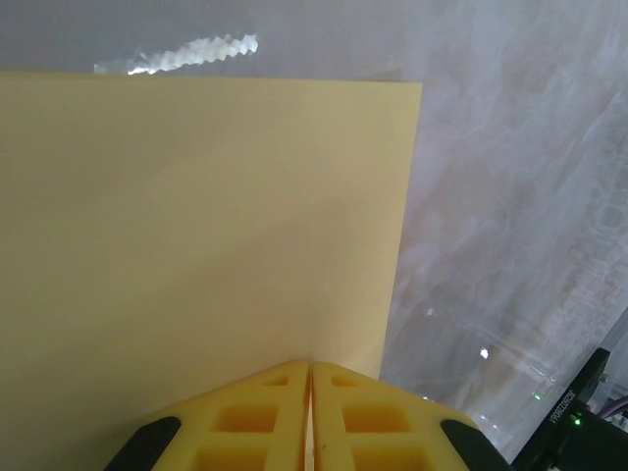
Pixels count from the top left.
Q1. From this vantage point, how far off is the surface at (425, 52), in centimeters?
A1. 8.1 cm.

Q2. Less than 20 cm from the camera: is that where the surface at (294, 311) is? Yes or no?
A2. Yes.

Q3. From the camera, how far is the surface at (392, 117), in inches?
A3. 3.2 in.

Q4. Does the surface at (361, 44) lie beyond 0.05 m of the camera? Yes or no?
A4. Yes.

